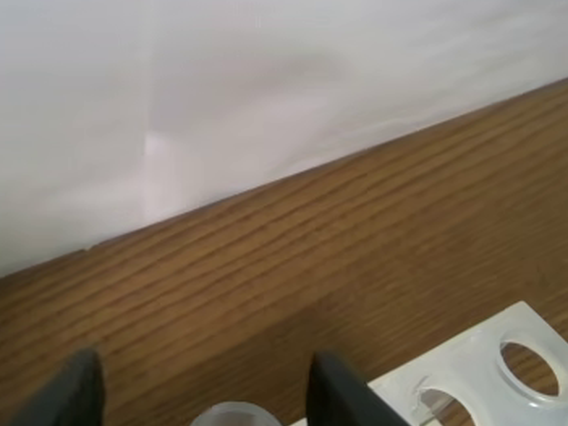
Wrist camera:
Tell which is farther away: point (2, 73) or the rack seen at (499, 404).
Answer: Point (2, 73).
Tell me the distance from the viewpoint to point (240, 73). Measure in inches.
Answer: Approximately 9.7 inches.
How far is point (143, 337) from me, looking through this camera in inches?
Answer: Approximately 9.1 inches.
